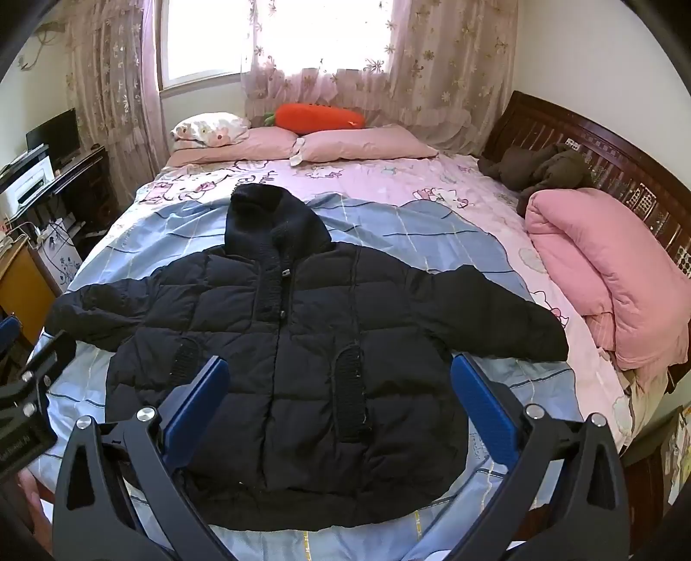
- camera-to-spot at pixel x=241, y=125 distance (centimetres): 107.8
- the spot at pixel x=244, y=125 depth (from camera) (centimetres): 110.2
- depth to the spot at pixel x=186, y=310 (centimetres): 45.1
